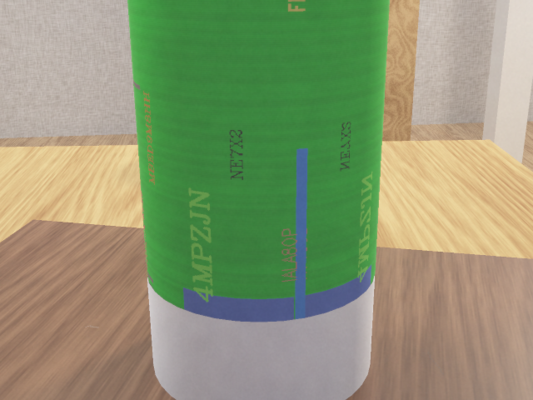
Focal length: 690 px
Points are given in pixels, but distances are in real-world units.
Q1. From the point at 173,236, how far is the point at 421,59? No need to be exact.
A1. approximately 3183 millimetres

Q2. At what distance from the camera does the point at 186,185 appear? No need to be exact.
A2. approximately 219 millimetres

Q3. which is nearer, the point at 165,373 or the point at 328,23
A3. the point at 328,23

